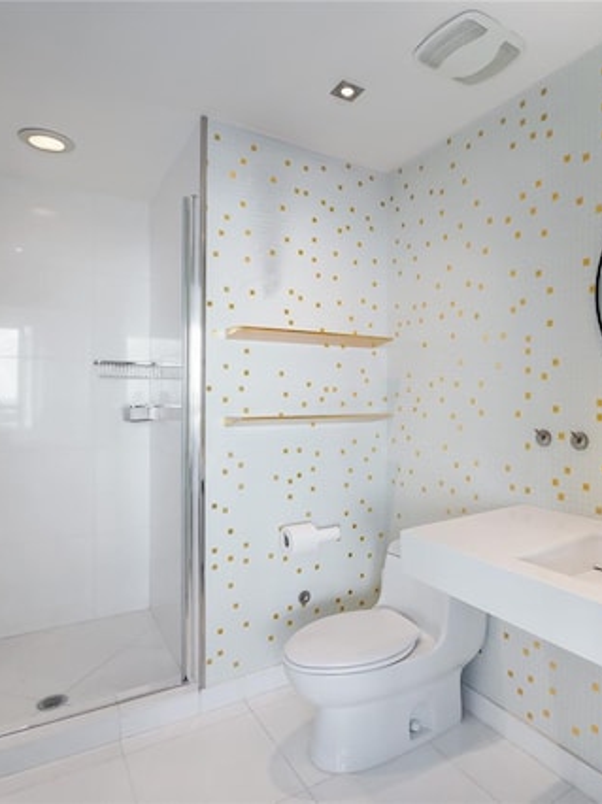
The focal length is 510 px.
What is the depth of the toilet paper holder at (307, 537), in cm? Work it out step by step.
Endpoints: (281, 540), (341, 532)
Physical span ≈ 26.2 cm
Span in the image = √((341 - 281)² + (540 - 532)²) = 61 px
Distance = focal length × physical span / span in the image = 510 × 26.2 / 61 = 219.0 cm
